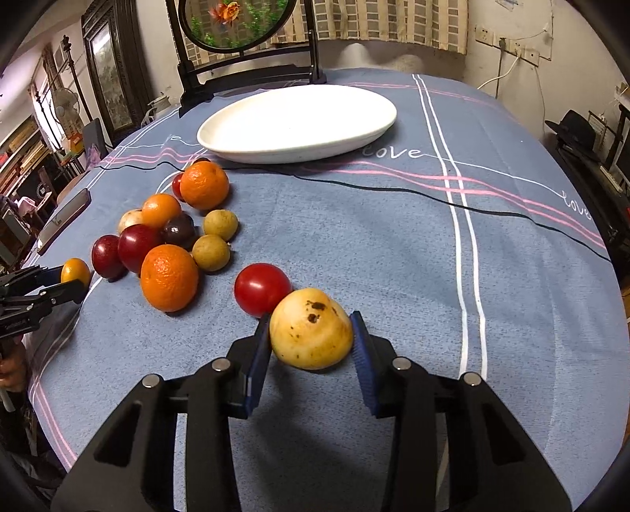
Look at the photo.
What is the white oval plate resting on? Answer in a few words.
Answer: A blue tablecloth
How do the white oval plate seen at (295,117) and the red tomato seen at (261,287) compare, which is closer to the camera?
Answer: red tomato
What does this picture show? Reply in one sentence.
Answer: A black gripper is at a yellow, potato-like item on a cloth-covered table, with assorted fruit, a red tomato and a white oval plate nearby in a cluttered room.
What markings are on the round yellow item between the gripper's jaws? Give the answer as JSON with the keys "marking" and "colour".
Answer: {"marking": "spots", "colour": "dark brown"}
